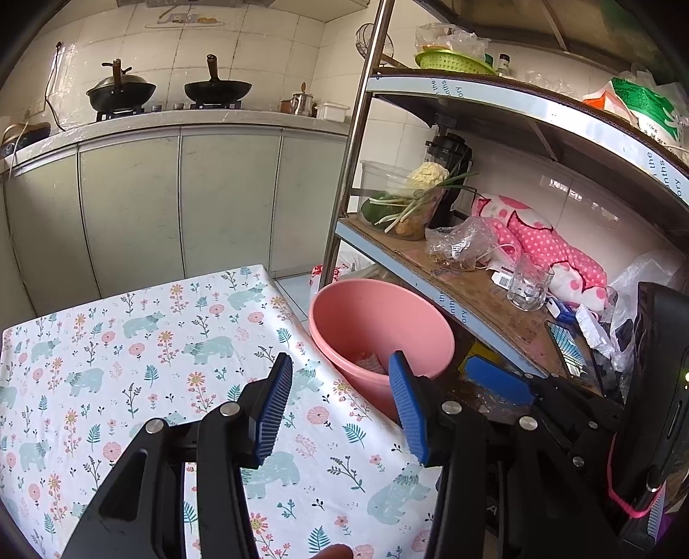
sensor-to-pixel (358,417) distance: 24.5 centimeters
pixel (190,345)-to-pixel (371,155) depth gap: 75.9 centimeters
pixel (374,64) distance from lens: 45.9 centimeters
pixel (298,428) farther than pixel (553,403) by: 11.8 centimeters
